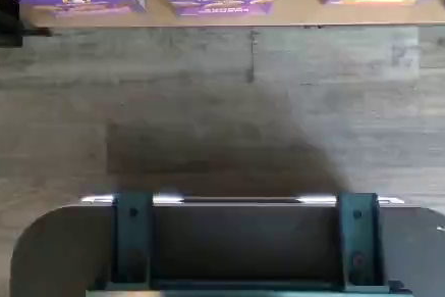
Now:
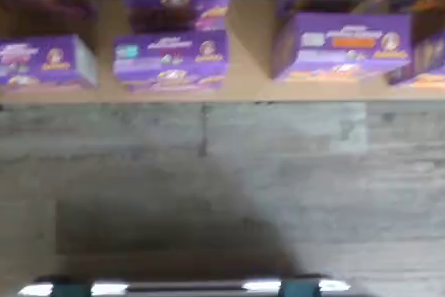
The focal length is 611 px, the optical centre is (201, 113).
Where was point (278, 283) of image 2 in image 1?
[333, 197]
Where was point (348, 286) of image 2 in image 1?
[403, 201]
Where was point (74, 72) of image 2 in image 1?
out of view
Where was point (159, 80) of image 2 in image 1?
[210, 0]
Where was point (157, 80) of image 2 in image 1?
[208, 0]
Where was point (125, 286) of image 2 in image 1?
[181, 198]
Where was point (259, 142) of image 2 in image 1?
[307, 67]
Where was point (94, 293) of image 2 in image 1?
[155, 201]
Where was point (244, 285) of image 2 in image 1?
[299, 198]
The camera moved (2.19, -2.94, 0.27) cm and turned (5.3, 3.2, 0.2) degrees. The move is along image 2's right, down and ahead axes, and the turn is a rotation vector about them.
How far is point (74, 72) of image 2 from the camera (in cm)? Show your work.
Match in image 1: out of view, so can't triangulate
Depth ≈ 74.7 cm
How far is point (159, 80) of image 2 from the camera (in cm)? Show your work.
Match in image 1: (210, 0)
Lens distortion: small
With the camera's turn undone = (210, 0) rotated by (-5.3, -3.2, -0.2) degrees = (176, 58)
Shift in y = 58 - 80 = -22 px
Pixels from centre = 58 - 113 = -55 px
Depth = (focal length × move down - pixels from centre × move ahead) / shift = (611 × (-2.94) - (-55) × 0.27) / (-22) = (-1796.34 - (-14.85)) / (-22) = -1781.49 / (-22) = 81.0 cm
